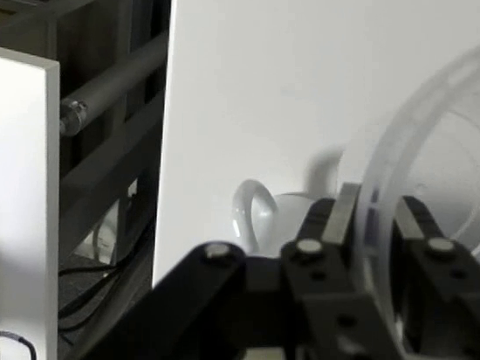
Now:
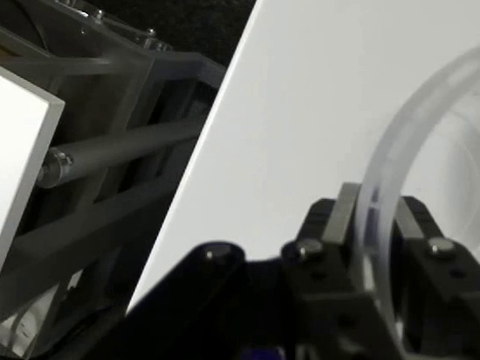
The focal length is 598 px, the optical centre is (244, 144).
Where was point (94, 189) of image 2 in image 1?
[121, 110]
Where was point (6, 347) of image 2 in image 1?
[94, 259]
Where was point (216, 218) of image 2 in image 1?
[199, 153]
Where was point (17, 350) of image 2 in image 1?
[104, 259]
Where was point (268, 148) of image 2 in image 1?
[222, 87]
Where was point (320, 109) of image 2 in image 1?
[254, 45]
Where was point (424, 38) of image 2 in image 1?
out of view
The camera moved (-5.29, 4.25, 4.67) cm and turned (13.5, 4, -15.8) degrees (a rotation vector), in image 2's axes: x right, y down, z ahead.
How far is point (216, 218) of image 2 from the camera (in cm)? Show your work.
Same point in image 1: (199, 153)
Lens distortion: small
Without the rotation = (199, 153) rotated by (-13.5, -4, 15.8) degrees = (134, 277)
Parallax in x = 134 − 216 = -82 px
Pixels from centre = 134 − 244 = -110 px
Depth = (focal length × move right − pixels from centre × move ahead) / parallax = (598 × (-5.29) − (-110) × 4.67) / (-82) = (-3163.42 − (-513.7)) / (-82) = -2649.72 / (-82) = 32.3 cm
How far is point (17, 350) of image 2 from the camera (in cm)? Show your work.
Same point in image 1: (104, 259)
Lens distortion: small
Without the rotation = (104, 259) rotated by (-13.5, -4, 15.8) degrees = (-1, 363)
Parallax in x = -1 − 17 = -18 px
Pixels from centre = -1 − 244 = -245 px
Depth = (focal length × move right − pixels from centre × move ahead) / parallax = (598 × (-5.29) − (-245) × 4.67) / (-18) = (-3163.42 − (-1144.15)) / (-18) = -2019.27 / (-18) = 112.2 cm
